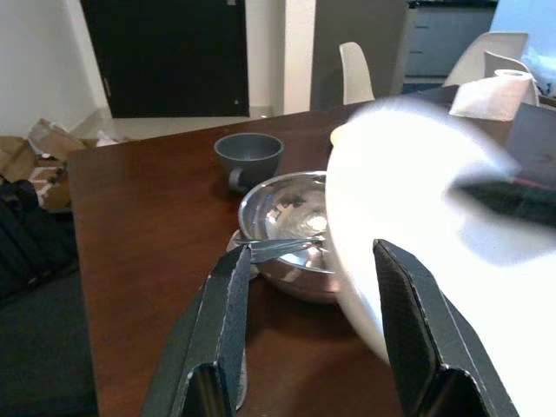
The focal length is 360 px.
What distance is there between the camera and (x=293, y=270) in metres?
0.286

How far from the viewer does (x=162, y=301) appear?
0.332 m

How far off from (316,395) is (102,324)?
0.196 meters

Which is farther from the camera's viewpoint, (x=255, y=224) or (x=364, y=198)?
(x=255, y=224)

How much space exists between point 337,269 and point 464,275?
8.3cm

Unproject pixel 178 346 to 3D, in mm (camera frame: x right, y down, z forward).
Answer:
(-21, 28, 71)

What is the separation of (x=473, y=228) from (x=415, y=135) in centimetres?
7.2

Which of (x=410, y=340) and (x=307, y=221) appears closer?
(x=410, y=340)

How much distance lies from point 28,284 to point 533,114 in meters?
1.424

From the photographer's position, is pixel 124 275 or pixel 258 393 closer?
pixel 258 393

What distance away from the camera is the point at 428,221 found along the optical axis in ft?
0.717

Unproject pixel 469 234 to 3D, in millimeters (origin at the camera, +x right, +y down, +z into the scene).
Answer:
(118, 17, 220)

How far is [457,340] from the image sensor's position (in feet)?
0.226

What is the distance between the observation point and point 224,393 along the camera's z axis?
0.225 ft

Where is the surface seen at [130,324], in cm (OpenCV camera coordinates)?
(-13.4, 10.5, 31.1)

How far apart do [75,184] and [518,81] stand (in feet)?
2.808

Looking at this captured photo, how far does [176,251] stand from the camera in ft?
1.290

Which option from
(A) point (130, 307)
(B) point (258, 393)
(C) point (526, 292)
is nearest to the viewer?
(C) point (526, 292)

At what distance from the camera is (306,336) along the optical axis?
0.298 m

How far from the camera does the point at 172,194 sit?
494 millimetres

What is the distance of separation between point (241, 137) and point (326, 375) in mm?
357

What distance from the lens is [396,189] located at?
0.220 m

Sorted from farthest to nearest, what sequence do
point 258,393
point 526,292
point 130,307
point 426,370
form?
point 130,307 → point 258,393 → point 526,292 → point 426,370
